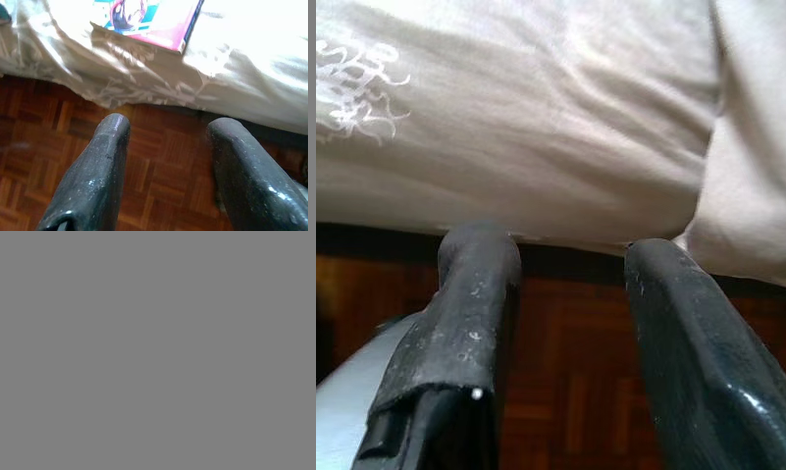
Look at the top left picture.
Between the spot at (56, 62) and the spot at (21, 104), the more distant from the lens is the spot at (21, 104).
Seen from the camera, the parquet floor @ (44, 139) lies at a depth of 84.4 cm.
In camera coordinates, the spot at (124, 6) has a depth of 27.4 cm.
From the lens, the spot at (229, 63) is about 24.7 cm away.
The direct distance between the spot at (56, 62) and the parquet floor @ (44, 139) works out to 64.8 cm.
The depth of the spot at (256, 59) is 23.9 cm.
